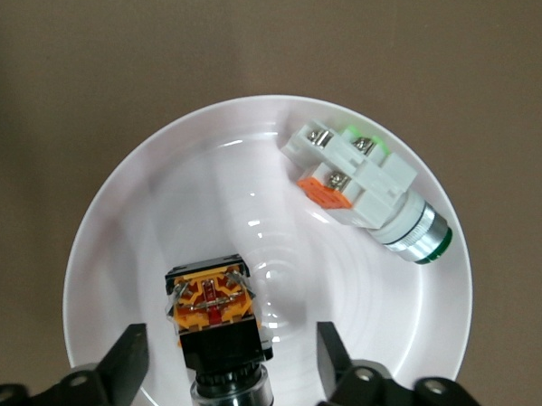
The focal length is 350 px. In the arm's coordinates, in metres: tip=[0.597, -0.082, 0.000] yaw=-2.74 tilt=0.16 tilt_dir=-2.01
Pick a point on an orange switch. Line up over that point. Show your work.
Orange switch: pixel (216, 315)
Going straight down, the gripper lands at: (231, 334)
Gap right in the picture ≈ -0.006 m
Gap up in the picture ≈ 0.016 m
Picture right, in the arm's axes = (cos(yaw), sin(yaw)) = (cos(-2.74), sin(-2.74)) = (-0.920, -0.391)
Picture up, in the arm's axes = (-sin(yaw), cos(yaw)) = (0.391, -0.920)
Move = gap right × picture right + gap up × picture up = -0.006 × (-0.920, -0.391) + 0.016 × (0.391, -0.920) = (0.012, -0.012) m
Goal = tip + move = (0.597, -0.082) + (0.012, -0.012) = (0.609, -0.094) m
Distance to move = √(0.012² + (-0.012)²) = 0.017 m
Already lined up (within 0.02 m)? 0.017 < 0.02, so yes
